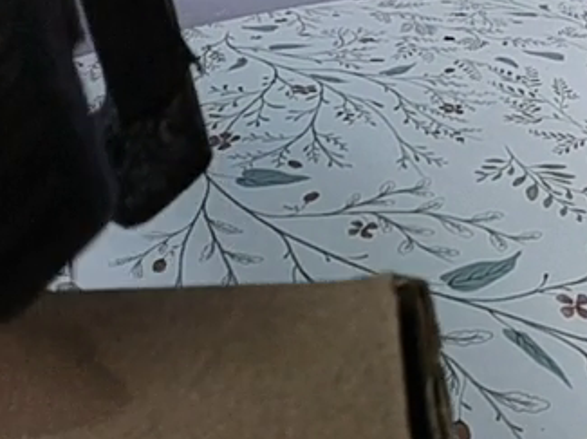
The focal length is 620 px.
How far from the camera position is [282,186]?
0.273 metres

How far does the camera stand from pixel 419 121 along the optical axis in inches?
12.56

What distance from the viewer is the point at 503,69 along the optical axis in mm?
385

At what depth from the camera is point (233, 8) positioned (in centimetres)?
56.6

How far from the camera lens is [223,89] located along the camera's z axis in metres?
0.381

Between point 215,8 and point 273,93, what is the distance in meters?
0.237

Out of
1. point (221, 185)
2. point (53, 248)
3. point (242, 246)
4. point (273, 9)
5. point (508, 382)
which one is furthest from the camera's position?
point (273, 9)

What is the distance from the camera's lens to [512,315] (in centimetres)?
19.2

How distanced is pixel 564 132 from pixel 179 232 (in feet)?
0.662

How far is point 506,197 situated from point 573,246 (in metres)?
0.042

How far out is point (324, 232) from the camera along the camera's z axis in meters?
0.241

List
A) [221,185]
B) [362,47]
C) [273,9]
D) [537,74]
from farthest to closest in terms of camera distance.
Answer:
[273,9], [362,47], [537,74], [221,185]

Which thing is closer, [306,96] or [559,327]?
[559,327]

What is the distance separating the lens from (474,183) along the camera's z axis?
0.864ft

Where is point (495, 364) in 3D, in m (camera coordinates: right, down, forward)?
(0.061, 0.044, 0.176)

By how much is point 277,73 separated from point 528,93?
0.526ft

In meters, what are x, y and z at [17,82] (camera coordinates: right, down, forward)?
(-0.018, -0.009, 0.036)

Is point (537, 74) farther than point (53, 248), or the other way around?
point (537, 74)

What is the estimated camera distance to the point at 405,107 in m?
0.336

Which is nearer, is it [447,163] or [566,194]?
[566,194]

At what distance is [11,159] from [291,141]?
0.894 feet

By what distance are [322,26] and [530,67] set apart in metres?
0.177

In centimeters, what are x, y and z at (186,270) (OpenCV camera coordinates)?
(-4.0, 1.8, 22.9)
